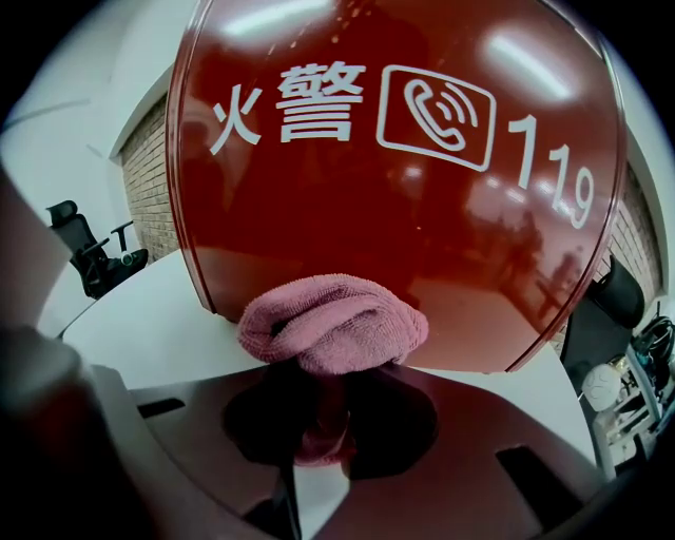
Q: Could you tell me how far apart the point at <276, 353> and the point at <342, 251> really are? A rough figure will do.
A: Best guess: 6cm.
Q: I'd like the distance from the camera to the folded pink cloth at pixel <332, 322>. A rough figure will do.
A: Roughly 8cm from the viewpoint.
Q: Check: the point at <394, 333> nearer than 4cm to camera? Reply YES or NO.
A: NO
